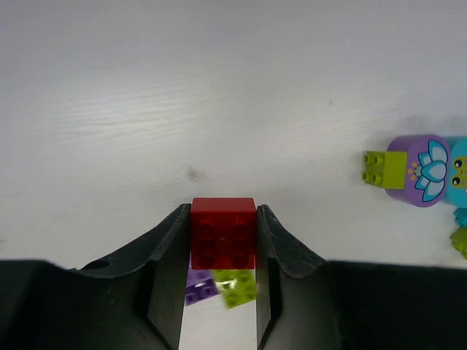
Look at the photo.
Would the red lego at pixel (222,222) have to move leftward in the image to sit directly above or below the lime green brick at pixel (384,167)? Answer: No.
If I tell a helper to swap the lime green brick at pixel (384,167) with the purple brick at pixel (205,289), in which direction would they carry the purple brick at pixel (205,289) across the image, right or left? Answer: Right.
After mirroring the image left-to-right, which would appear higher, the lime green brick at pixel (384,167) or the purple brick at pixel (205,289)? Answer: The lime green brick.
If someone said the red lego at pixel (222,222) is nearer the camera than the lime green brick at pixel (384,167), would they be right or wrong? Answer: Right.
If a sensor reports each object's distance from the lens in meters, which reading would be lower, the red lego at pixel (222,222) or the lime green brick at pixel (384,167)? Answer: The red lego.
